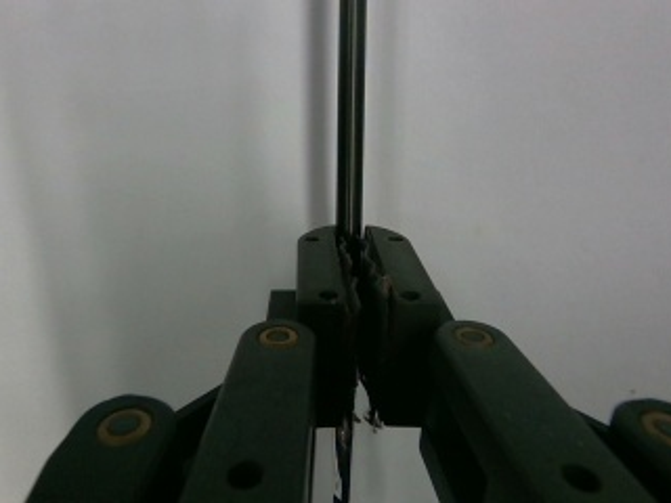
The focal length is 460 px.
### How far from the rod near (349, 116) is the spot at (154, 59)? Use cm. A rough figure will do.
7cm.

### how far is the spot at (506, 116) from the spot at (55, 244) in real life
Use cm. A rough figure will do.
13cm.

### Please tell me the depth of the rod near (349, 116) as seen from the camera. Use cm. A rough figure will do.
9cm.

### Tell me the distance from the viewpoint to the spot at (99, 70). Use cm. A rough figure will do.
12cm.

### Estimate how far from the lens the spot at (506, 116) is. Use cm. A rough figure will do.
12cm.

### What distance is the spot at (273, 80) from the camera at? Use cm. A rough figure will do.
12cm.

